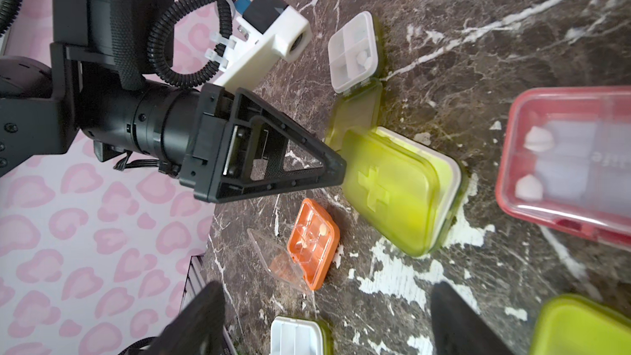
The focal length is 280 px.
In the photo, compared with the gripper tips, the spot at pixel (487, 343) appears lower.
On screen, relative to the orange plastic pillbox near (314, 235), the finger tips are lower.
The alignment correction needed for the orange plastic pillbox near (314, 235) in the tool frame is 1.2cm left and 13.4cm down.
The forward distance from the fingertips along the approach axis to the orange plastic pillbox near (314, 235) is 16.2cm.
